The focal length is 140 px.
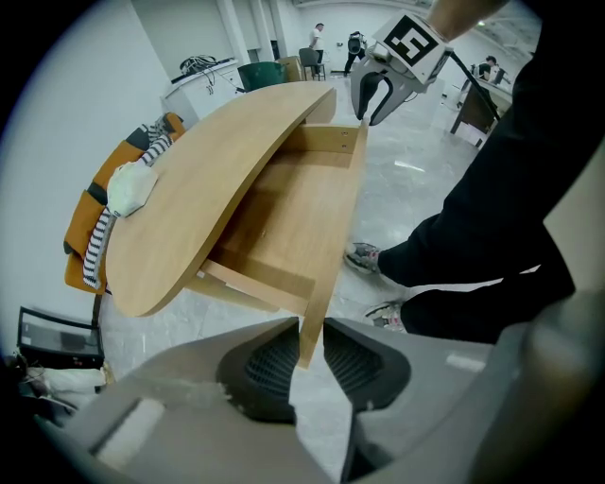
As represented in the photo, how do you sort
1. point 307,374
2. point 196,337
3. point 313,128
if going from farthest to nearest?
point 196,337 > point 307,374 > point 313,128

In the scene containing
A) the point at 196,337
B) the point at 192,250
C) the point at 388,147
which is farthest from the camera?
the point at 388,147

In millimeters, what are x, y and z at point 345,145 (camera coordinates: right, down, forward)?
(85, -224, 266)

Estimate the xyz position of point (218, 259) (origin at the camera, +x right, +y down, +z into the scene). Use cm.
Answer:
(-15.3, 2.0, 22.7)

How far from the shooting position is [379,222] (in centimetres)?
60.5

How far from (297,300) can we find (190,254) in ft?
0.414

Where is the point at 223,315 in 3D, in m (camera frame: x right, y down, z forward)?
(-0.347, 0.283, 0.522)

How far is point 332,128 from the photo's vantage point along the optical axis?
0.241m

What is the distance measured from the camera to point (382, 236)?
57.8 cm

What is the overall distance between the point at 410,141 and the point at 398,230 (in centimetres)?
95.5

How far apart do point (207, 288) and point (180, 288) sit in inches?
3.61

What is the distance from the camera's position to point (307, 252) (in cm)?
20.2

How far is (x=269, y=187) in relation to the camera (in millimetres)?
267

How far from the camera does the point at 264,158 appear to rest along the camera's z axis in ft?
0.609

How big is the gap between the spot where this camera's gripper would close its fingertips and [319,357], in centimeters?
46.4

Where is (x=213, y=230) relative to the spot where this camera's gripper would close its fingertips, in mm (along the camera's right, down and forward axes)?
(-112, -73, 33)

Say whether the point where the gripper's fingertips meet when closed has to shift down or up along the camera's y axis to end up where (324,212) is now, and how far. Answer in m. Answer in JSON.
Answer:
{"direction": "up", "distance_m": 0.111}

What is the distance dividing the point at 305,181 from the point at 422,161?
1.066 m

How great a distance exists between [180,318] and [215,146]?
76.5cm

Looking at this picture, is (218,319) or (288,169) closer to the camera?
(288,169)

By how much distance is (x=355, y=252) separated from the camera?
20.25 inches

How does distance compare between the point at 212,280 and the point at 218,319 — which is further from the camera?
the point at 218,319

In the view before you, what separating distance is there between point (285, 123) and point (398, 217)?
61.7 cm

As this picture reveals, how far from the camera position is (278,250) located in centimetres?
20.9

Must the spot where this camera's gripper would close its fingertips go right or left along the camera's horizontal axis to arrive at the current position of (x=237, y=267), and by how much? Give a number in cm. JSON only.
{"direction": "left", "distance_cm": 11.6}

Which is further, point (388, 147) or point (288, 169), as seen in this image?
point (388, 147)

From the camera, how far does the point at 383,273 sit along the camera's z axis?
46.3 cm
